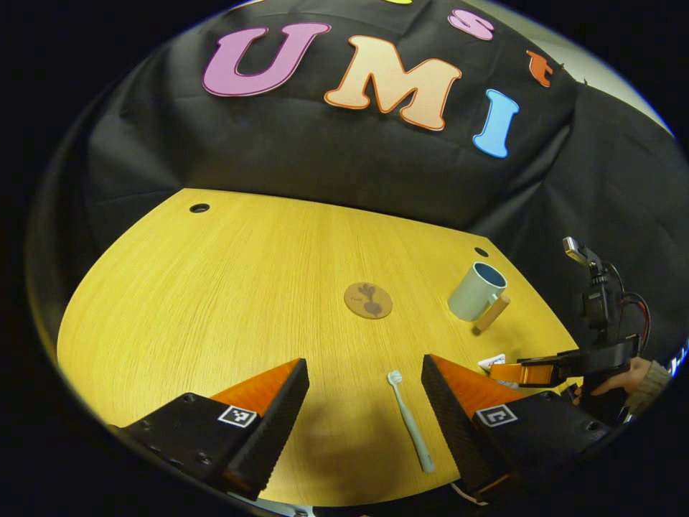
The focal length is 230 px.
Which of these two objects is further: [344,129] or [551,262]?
[551,262]

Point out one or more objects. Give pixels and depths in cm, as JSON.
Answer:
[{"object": "wooden desktop", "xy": [231, 287], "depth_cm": 32.4}]

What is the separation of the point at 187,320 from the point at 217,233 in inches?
9.46

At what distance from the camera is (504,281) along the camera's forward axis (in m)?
0.340

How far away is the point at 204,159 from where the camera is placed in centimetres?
49.5

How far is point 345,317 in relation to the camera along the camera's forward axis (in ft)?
1.098

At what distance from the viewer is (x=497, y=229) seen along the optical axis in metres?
0.825

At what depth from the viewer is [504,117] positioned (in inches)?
18.96

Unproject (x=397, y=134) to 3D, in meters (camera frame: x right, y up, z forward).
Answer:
(0.136, 0.387, 0.533)

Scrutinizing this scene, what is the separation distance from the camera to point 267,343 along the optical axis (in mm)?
262

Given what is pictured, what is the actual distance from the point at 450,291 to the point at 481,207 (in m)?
0.498

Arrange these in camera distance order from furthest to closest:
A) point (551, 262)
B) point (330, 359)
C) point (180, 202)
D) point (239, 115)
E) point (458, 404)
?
point (551, 262) → point (180, 202) → point (239, 115) → point (330, 359) → point (458, 404)

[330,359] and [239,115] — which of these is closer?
[330,359]

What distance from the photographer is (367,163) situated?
0.588 metres

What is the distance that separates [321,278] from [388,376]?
218 millimetres

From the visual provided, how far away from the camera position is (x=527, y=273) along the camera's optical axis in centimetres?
80.3

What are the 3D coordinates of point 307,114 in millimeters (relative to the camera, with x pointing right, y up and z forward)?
(-103, 408, 466)

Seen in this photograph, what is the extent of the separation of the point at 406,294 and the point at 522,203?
2.640 feet
